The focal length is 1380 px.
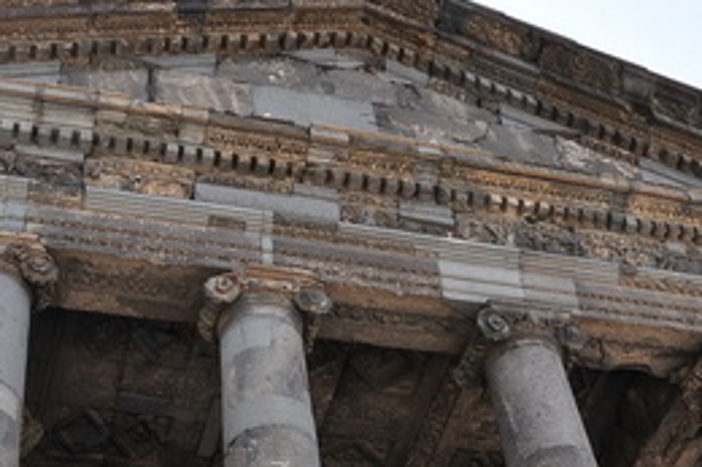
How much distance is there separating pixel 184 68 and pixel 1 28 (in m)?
1.80

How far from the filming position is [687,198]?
13.5m

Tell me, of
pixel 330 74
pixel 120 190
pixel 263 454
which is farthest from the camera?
pixel 330 74

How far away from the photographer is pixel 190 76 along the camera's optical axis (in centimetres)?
1344

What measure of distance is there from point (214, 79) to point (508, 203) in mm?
3116

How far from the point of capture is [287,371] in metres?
10.7

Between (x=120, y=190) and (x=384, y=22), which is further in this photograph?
(x=384, y=22)

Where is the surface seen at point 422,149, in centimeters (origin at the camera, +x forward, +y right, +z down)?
(1278, 66, -77)

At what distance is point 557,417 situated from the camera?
36.7 ft

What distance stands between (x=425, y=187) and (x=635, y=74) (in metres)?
3.13

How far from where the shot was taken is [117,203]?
1177 cm

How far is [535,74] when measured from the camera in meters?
14.6

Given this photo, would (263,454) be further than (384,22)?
No

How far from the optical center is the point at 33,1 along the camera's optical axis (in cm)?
1300

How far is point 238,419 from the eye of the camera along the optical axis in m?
10.3

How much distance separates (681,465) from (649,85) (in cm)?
397

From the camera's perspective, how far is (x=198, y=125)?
1231 centimetres

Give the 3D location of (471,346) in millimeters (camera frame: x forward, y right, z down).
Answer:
(12103, 1056, 999)

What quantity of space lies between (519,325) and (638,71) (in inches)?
157

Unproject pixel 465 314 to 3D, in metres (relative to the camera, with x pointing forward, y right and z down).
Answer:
(12.13, 1.01, 0.71)

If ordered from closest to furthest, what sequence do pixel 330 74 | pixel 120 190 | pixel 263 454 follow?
pixel 263 454
pixel 120 190
pixel 330 74

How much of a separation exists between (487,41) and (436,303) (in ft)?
12.4
